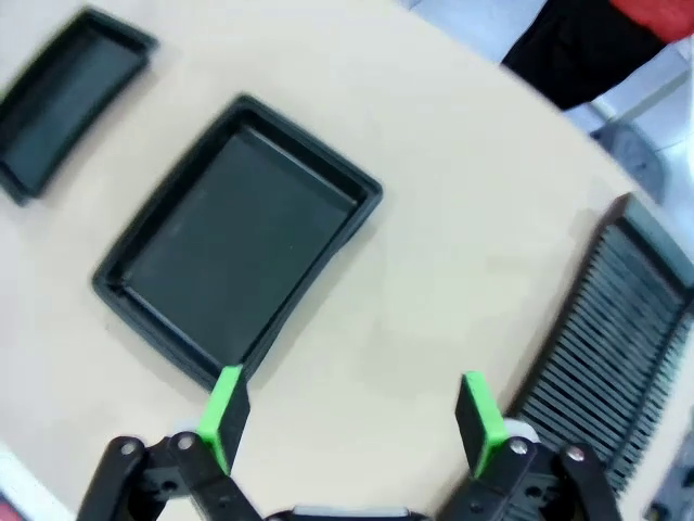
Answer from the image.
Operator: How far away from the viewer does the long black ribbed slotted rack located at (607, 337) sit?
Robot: 29.0 cm.
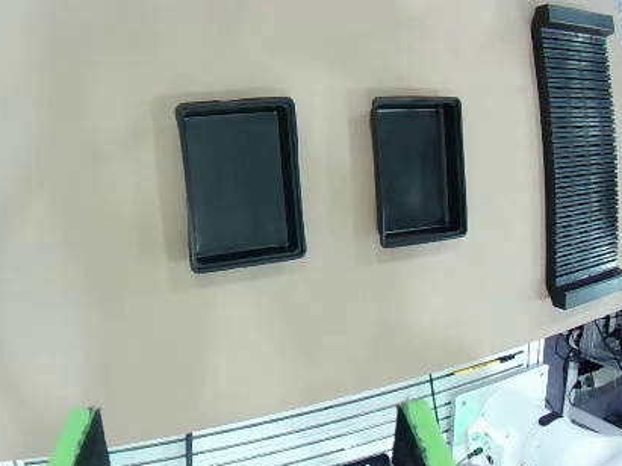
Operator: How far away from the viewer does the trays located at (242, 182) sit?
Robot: 63.6 cm.
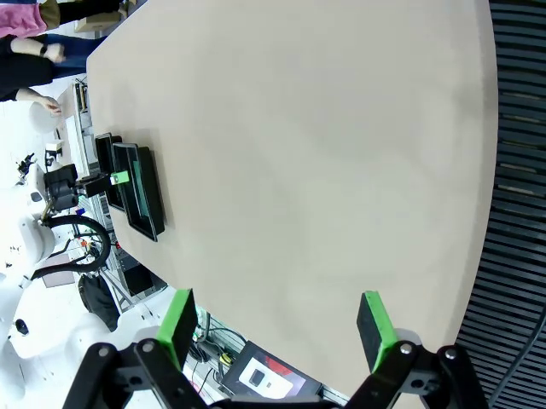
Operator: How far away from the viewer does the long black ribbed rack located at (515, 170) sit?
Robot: 15.4 cm.
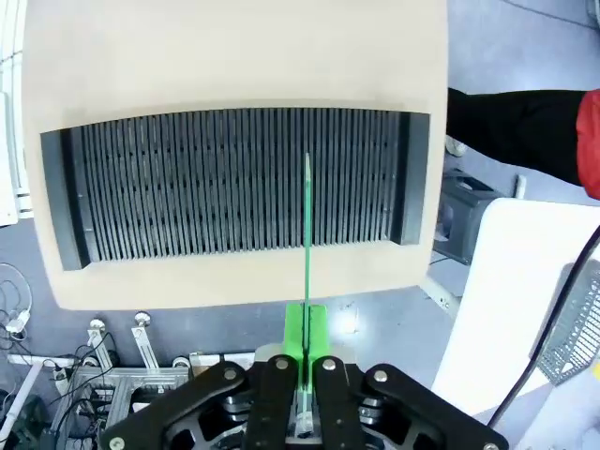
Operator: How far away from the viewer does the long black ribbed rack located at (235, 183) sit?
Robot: 39.7 cm.
